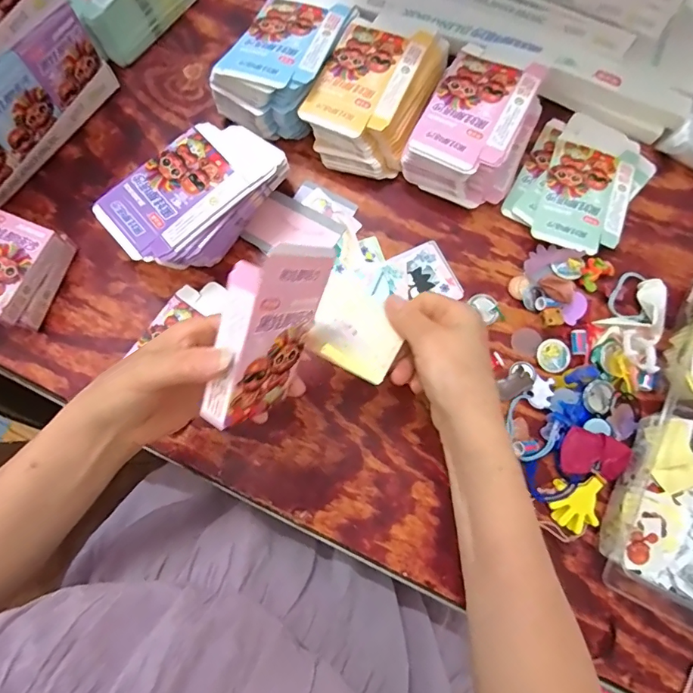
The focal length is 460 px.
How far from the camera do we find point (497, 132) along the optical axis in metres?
0.423

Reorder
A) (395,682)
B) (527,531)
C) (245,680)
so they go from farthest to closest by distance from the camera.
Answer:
(395,682), (527,531), (245,680)

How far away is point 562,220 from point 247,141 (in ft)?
1.023

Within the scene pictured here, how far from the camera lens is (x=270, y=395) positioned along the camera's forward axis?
0.317m

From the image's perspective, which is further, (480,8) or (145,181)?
(480,8)

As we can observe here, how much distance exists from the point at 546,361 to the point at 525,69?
27.9 centimetres

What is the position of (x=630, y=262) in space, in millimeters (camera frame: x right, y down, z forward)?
(279, -83, 453)

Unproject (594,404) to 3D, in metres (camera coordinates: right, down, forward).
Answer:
(0.224, 0.052, 0.416)

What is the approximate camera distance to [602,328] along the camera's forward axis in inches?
17.11

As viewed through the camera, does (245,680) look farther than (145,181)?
No

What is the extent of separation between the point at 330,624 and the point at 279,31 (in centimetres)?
53.4

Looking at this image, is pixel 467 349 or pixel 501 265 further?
pixel 501 265

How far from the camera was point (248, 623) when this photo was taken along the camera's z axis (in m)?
0.265

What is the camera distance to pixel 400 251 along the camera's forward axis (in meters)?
0.458

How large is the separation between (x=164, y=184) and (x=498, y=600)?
1.361 ft

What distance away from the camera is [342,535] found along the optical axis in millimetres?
396

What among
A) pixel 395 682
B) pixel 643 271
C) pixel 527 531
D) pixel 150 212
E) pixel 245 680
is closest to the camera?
pixel 245 680

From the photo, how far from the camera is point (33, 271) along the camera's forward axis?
1.349ft

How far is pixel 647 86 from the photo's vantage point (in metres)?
0.462

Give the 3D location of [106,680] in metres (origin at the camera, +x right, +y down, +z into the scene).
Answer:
(-0.104, 0.145, 0.200)

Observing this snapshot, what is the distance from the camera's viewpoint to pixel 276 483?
410 mm

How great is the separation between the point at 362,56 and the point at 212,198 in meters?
0.207

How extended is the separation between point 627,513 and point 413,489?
0.169m
